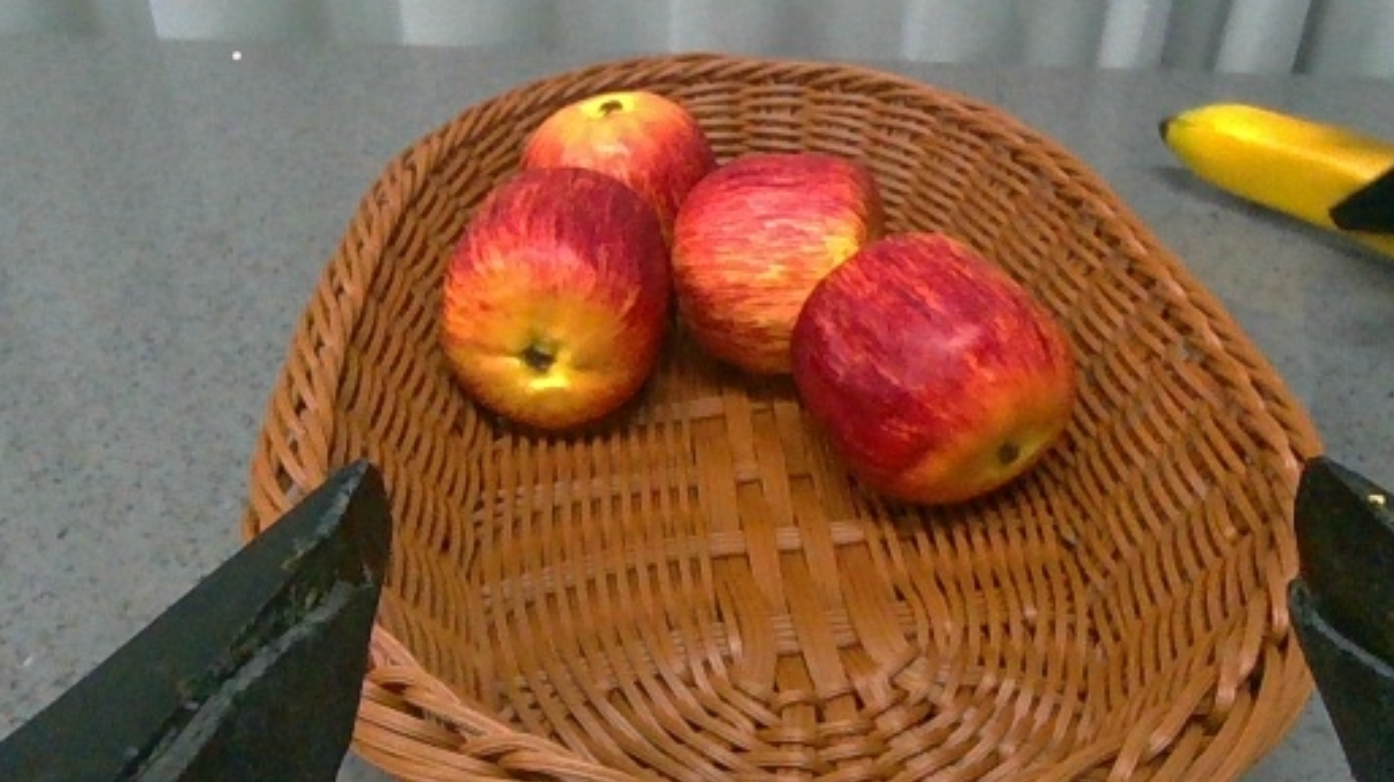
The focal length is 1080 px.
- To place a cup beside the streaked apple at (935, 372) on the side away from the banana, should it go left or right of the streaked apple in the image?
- Left.
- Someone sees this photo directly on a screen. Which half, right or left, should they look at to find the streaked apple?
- Right.
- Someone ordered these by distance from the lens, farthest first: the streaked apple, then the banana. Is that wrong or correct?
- Wrong.
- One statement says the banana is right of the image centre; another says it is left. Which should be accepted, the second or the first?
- The first.
